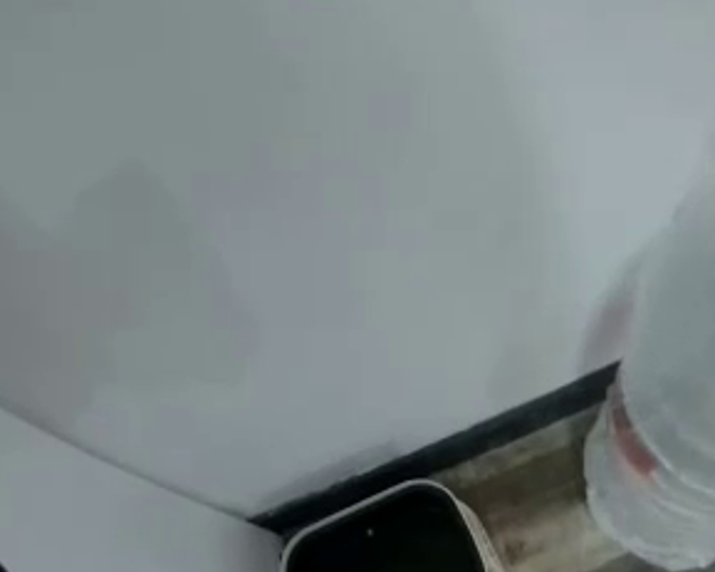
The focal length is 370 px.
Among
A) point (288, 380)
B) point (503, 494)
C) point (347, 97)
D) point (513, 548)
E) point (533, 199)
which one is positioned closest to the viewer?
point (347, 97)

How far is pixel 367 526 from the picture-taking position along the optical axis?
16.51 inches

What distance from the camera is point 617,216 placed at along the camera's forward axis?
0.343m

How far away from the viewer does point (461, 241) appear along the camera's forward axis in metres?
0.329

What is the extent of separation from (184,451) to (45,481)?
0.543 feet

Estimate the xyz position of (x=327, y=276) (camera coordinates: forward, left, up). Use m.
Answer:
(0.320, 0.025, 0.009)

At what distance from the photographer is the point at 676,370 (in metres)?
0.243

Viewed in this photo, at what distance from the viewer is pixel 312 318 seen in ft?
1.116

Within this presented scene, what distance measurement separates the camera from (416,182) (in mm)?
290

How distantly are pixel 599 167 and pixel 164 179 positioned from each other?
1.131 ft

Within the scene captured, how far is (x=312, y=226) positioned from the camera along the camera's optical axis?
29.3 cm

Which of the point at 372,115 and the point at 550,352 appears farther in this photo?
the point at 550,352

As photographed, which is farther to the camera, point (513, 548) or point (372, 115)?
point (513, 548)

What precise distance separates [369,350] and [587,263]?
0.249 meters

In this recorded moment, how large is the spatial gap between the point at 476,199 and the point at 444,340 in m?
0.155

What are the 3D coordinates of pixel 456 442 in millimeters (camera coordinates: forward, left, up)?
(525, -155, -232)

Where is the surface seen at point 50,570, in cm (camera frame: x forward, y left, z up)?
(22.2, 30.0, -24.3)

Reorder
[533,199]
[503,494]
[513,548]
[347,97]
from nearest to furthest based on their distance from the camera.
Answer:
[347,97] → [533,199] → [513,548] → [503,494]

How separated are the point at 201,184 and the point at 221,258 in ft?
0.194

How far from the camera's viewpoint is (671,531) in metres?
0.284

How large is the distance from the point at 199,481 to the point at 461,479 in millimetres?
423

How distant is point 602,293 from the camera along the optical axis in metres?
0.402
